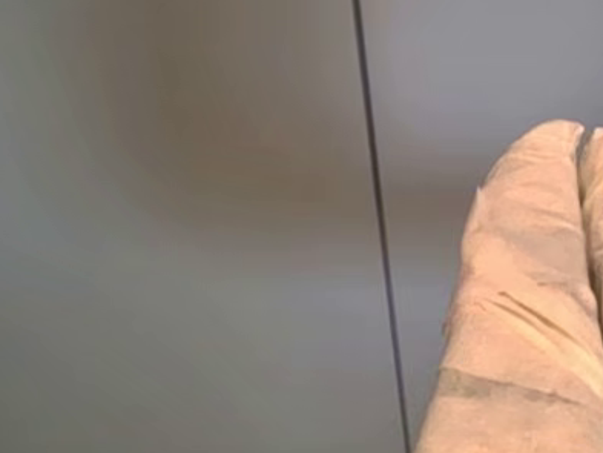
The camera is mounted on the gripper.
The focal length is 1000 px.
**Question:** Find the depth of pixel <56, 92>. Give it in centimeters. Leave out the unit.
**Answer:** 66.6

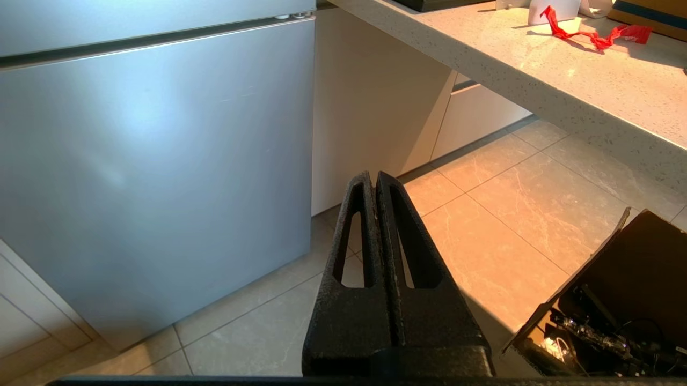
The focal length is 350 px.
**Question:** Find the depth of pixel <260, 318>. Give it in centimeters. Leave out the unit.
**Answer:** 103.7

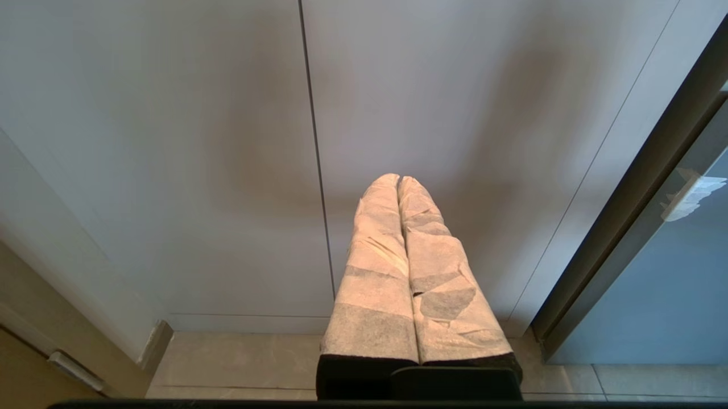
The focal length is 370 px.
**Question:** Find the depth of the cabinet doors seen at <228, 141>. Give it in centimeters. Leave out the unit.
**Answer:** 60.1

